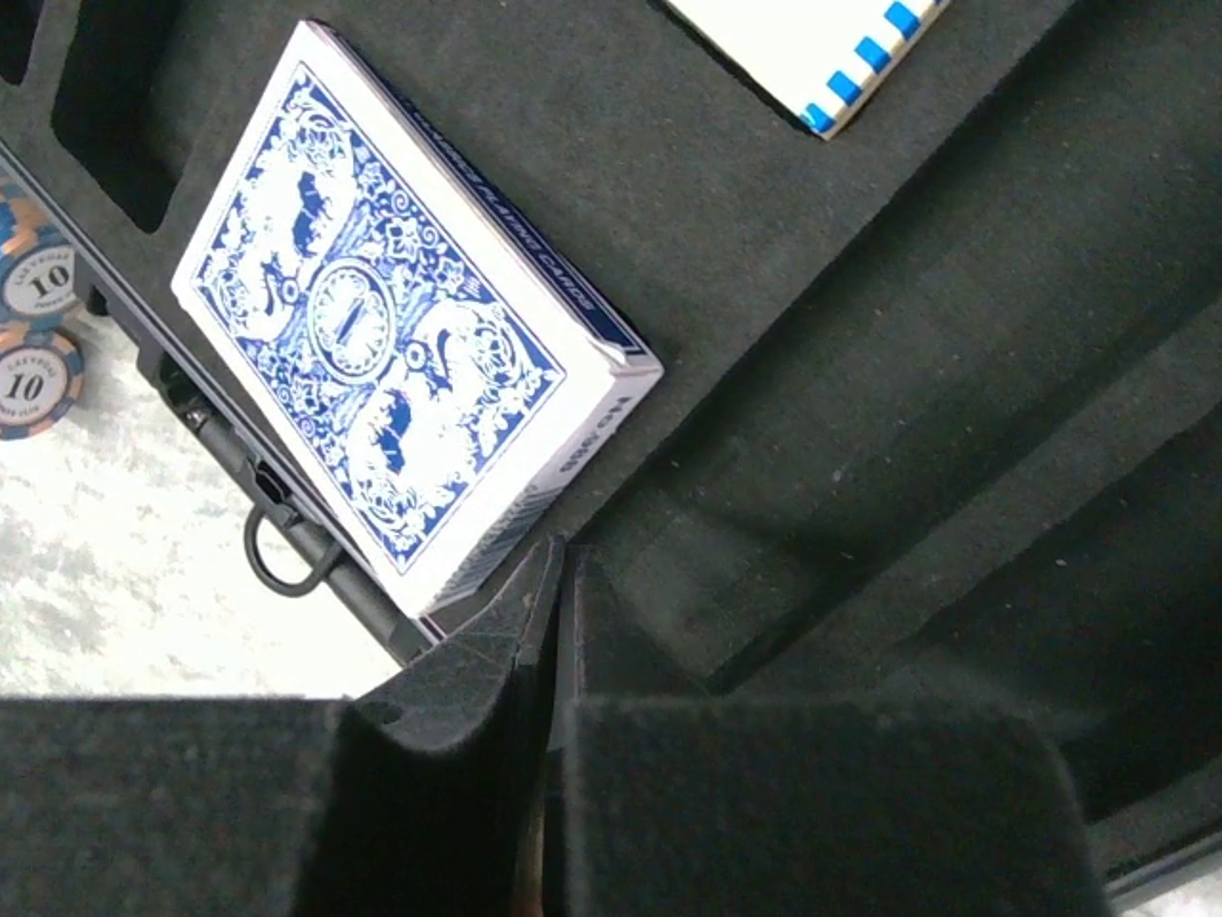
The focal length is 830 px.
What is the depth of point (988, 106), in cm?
11.7
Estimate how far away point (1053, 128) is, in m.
0.128
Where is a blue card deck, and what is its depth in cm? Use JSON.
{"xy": [443, 367], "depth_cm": 15.1}
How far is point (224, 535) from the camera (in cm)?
28.1
